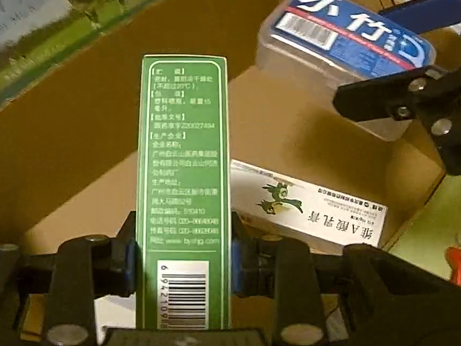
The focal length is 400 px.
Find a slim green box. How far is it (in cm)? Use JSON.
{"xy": [182, 197], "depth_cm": 12.1}
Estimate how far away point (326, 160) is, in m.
0.314
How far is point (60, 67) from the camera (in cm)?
24.6
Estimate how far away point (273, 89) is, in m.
0.370
